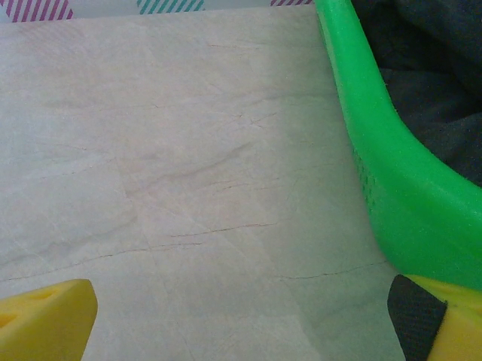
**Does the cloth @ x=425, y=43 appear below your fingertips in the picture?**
no

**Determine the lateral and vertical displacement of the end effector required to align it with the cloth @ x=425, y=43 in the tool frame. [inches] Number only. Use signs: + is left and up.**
[-5.5, 2.7]

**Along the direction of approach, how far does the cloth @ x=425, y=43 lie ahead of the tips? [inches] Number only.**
6.9

